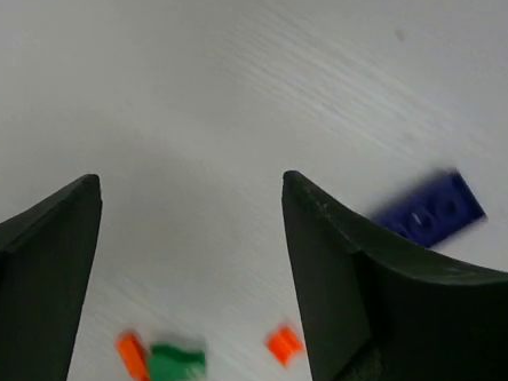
If the photo is rotated 180 degrees, on which side of the green lego at (173,366) does the dark blue lego at (442,206) appear, right or left?
left
To guard the small orange lego at (285,344) against a sideways collision with the green lego at (173,366), on which side of the small orange lego at (285,344) should a bumper go, left or right?
left
From the camera's view, which of the two is not the leftmost: the dark blue lego at (442,206) or the small orange lego at (285,344)?
the dark blue lego
Trimming the image upward from its lower edge, which of the green lego at (173,366) or the dark blue lego at (442,206) is the first to be trimmed off?
the green lego
